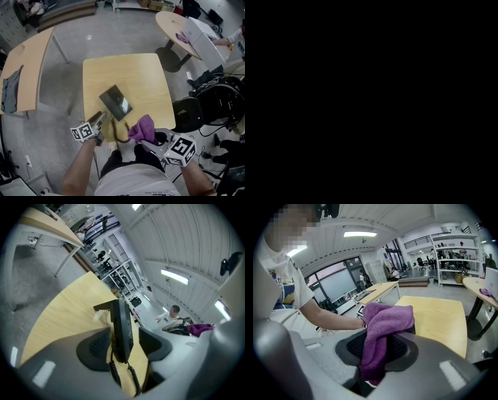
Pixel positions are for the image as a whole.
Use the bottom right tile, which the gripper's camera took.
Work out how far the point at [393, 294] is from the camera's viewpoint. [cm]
256.2
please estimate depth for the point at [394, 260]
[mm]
4688
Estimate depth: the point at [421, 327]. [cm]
28.4
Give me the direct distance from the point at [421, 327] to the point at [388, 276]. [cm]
416.8
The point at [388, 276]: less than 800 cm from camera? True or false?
True.
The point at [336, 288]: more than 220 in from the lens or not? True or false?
False.
